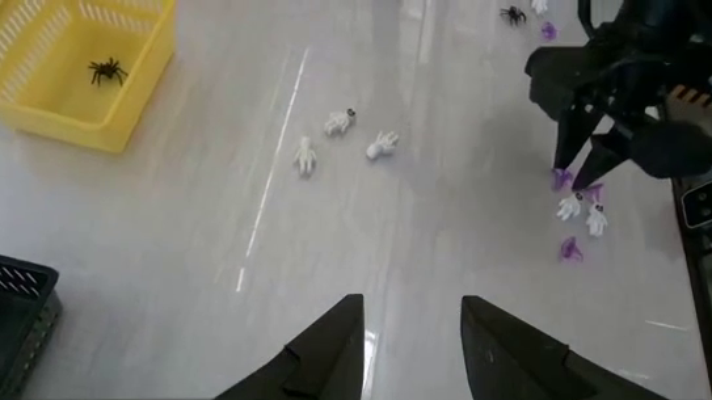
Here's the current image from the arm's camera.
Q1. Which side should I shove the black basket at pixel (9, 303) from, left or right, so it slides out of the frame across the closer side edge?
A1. right

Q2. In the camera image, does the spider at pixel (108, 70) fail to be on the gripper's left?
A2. no

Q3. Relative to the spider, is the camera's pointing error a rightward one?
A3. yes

